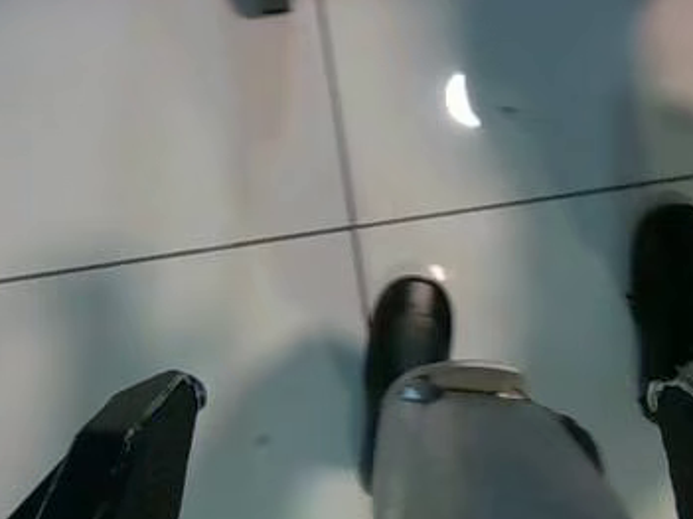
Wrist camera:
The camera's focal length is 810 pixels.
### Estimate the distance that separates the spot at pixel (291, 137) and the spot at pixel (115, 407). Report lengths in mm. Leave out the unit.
532

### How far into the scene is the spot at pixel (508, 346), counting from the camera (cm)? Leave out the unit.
64.4

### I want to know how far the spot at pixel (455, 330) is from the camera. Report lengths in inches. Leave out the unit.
25.2

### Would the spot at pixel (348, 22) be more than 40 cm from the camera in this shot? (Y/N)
Y

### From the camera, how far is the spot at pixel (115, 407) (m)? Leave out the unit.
0.103

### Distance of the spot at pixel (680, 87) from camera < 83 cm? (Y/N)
Y

